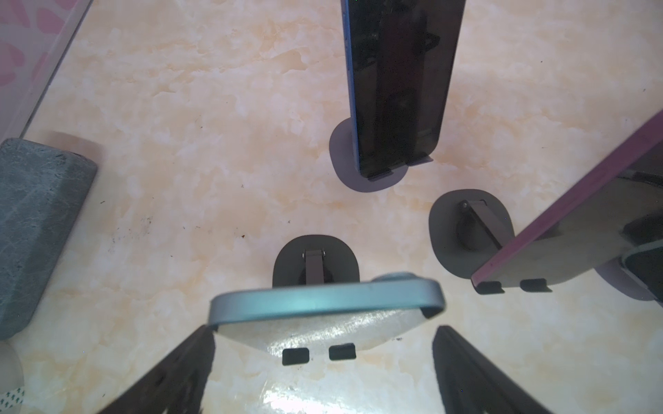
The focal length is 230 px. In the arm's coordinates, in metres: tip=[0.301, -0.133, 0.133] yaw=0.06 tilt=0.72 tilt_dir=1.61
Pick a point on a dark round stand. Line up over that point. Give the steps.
Dark round stand: pixel (298, 259)
Spot straight below the gripper: (318, 301)
Error right in the image: about -0.019 m
Error up in the image: about 0.036 m
Image right, in the arm's axes = (cos(yaw), sin(yaw)) = (cos(0.06), sin(0.06)) = (0.998, 0.060)
Image up, in the arm's axes = (-sin(yaw), cos(yaw)) = (-0.060, 0.998)
Move = error right * image right + error up * image up = -0.019 * (0.998, 0.060) + 0.036 * (-0.060, 0.998) = (-0.021, 0.035) m
Target = tip + move = (0.301, -0.133) + (-0.021, 0.035) = (0.280, -0.098) m
Distance to move = sqrt((-0.021)^2 + 0.035^2) = 0.041 m
Lined up before moving (within 0.02 m)? 0.041 >= 0.02, so no
